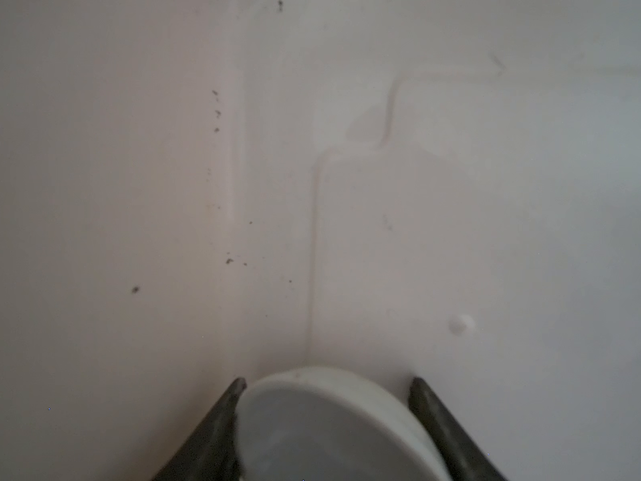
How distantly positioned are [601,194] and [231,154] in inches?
4.12

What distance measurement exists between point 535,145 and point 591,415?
0.080 meters

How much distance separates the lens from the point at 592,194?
0.069m

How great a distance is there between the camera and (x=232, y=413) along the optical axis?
0.260 feet

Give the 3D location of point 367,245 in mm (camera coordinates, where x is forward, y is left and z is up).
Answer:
(85, -15, -1)

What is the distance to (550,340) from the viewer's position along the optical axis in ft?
0.259

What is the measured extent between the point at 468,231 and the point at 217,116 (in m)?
0.083

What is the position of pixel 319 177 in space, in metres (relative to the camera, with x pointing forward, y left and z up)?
(0.083, 0.000, 0.018)

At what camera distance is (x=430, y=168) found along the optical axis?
7.6 cm

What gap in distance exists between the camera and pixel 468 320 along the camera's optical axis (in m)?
0.083

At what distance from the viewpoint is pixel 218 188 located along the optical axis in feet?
0.298

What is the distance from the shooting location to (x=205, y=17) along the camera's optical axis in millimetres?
78

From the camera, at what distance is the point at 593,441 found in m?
0.083

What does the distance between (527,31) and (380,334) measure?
87 mm

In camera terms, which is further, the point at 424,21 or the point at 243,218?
the point at 243,218

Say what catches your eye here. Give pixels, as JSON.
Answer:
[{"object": "small white round dish", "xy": [335, 425]}]
